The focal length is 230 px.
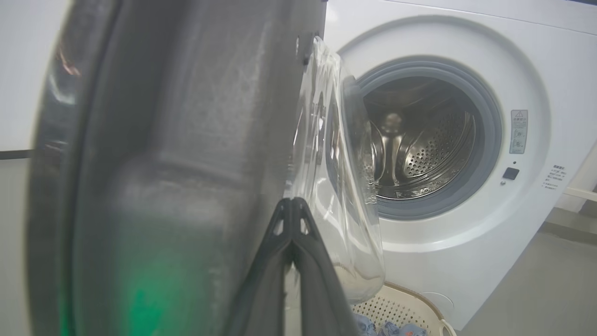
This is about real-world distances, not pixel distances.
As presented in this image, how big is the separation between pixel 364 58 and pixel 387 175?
475mm

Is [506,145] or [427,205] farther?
[427,205]

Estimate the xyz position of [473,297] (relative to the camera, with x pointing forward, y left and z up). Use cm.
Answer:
(52.7, -41.7, -27.8)

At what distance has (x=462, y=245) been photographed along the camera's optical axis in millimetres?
483

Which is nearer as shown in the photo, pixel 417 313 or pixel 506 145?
pixel 506 145

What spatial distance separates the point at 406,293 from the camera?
1.773 feet

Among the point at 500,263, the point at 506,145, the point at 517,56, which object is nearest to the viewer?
the point at 517,56

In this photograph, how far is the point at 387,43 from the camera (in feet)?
1.314

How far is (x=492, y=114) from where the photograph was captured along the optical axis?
39.3 cm

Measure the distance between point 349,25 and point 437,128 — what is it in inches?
18.26

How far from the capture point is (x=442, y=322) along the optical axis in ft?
1.555

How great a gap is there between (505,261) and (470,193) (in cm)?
17.4

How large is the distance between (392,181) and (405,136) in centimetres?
16.1

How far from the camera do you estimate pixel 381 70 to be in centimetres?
41.8

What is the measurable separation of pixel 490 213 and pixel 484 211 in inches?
0.52

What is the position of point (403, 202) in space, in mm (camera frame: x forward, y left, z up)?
(523, -242, -53)

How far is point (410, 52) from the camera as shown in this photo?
0.396 m

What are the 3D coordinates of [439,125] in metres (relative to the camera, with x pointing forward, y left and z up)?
(0.685, -0.430, 0.166)

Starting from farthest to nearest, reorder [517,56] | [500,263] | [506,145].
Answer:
1. [500,263]
2. [506,145]
3. [517,56]

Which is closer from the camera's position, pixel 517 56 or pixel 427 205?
pixel 517 56

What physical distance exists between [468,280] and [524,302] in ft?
1.426

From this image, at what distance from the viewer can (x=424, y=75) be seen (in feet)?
1.329

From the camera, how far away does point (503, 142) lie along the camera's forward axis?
40.6 cm
